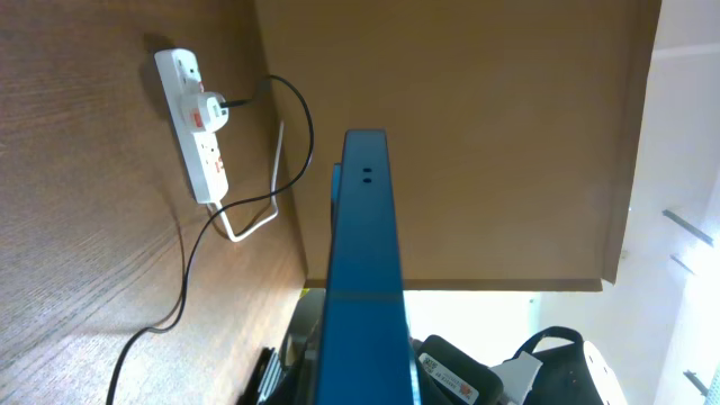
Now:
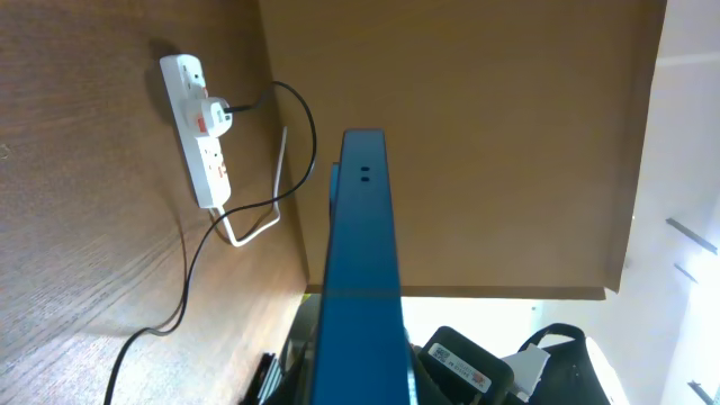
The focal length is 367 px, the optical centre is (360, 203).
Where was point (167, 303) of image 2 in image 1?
[165, 298]
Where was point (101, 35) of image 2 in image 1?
[95, 29]
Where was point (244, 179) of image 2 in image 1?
[241, 174]
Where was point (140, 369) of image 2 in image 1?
[140, 364]
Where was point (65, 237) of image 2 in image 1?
[63, 233]
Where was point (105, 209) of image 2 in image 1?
[102, 205]
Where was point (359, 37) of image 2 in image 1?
[355, 31]
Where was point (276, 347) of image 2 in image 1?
[275, 341]
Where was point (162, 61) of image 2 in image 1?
[157, 56]
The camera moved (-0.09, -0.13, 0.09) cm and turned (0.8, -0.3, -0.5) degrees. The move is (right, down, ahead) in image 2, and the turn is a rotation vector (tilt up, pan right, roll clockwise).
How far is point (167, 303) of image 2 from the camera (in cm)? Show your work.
Same point in image 1: (165, 298)
Lens distortion: small
With the camera's turn undone = (165, 298) rotated by (-0.8, 0.3, 0.5) degrees = (166, 302)
Disparity in x = 166 - 167 = -1 px, too small to triangulate
Depth ≈ 44.2 cm
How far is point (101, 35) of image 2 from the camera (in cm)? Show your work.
Same point in image 1: (95, 29)
Lens distortion: small
With the camera's turn undone = (95, 29) rotated by (-0.8, 0.3, 0.5) degrees = (101, 34)
Disparity in y = 34 - 35 = -1 px, too small to triangulate
Depth ≈ 37.1 cm
